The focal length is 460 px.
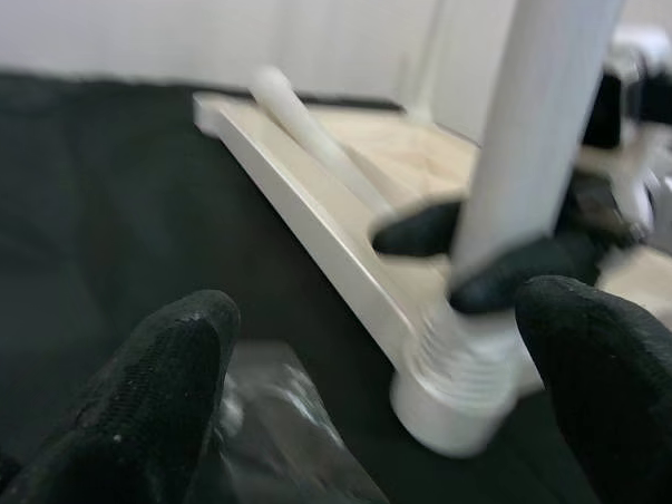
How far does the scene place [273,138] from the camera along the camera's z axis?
445mm

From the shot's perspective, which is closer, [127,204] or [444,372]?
[444,372]

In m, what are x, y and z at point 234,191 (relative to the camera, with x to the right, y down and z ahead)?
(-0.092, -0.056, 0.414)

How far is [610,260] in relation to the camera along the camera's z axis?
0.20 metres

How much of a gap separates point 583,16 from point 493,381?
152 millimetres

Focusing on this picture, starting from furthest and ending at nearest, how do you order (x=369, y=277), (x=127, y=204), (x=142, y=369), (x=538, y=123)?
1. (x=127, y=204)
2. (x=369, y=277)
3. (x=538, y=123)
4. (x=142, y=369)

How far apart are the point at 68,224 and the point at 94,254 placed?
42mm

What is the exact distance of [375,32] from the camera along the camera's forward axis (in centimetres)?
85.1

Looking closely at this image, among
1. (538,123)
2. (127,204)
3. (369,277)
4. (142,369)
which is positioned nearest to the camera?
(142,369)

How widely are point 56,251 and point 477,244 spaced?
264 millimetres

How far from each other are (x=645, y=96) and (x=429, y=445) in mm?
184

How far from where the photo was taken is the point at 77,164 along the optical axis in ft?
1.31

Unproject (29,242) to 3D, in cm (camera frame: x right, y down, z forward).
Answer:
(-20.1, -0.6, 30.0)

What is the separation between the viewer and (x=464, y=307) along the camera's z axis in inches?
6.82

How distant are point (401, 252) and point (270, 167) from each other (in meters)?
0.20

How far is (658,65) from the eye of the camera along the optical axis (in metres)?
0.18

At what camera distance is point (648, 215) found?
203 millimetres

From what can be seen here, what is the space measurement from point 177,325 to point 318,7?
836 millimetres

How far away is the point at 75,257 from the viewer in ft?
0.98

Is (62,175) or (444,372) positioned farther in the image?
(62,175)

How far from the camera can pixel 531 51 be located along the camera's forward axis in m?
0.16

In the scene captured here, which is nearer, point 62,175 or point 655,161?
point 655,161

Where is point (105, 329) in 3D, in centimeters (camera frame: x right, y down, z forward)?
(-12.7, 4.3, 25.2)
